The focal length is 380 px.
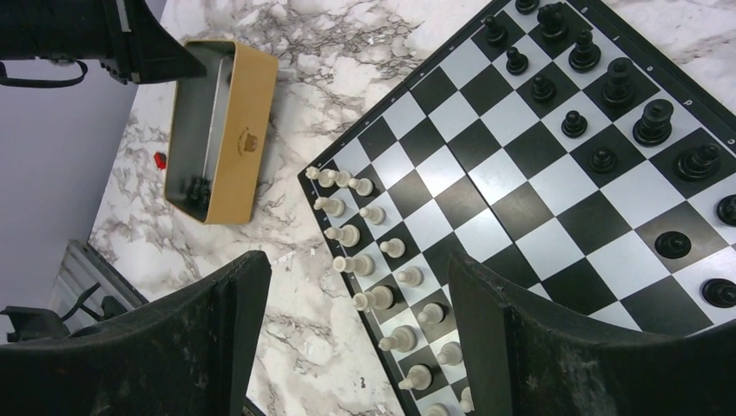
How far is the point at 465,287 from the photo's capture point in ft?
0.397

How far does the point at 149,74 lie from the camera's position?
1.283 feet

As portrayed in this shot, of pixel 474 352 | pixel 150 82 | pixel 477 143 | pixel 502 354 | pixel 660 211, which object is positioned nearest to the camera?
pixel 502 354

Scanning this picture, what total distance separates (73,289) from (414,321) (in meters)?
0.657

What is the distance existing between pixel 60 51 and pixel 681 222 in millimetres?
498

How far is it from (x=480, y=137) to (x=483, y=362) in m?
0.218

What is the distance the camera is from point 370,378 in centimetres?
32.9

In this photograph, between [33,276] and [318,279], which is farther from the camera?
[33,276]

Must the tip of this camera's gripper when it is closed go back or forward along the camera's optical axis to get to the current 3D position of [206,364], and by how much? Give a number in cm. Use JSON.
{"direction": "back", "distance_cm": 5.7}

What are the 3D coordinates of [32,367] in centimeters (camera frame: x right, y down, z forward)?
(-4.2, 2.0, 4.7)

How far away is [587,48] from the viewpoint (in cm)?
23.9

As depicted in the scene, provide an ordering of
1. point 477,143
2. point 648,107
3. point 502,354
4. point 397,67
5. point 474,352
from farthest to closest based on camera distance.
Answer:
point 397,67, point 477,143, point 648,107, point 474,352, point 502,354

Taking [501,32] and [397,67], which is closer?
[501,32]

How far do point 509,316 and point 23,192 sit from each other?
0.799 metres

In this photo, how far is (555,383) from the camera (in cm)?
6.2

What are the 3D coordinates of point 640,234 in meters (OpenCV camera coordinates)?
(0.166, 0.015, 0.228)

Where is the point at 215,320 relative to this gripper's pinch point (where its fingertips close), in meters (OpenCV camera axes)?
(-0.035, 0.010, -0.052)

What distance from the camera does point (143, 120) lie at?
609 millimetres

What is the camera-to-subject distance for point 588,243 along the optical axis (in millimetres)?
242

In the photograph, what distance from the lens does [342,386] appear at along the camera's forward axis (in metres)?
0.342

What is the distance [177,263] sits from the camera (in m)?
0.503

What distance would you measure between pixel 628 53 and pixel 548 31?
0.177 ft

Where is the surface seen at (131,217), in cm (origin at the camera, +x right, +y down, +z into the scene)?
(-37.3, 1.1, 58.4)

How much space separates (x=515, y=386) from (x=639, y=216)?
8.03 inches

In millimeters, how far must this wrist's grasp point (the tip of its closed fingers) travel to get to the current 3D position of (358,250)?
186

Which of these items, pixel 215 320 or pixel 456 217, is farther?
pixel 456 217

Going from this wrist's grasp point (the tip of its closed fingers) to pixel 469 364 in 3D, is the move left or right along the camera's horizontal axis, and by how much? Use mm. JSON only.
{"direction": "right", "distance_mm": 36}
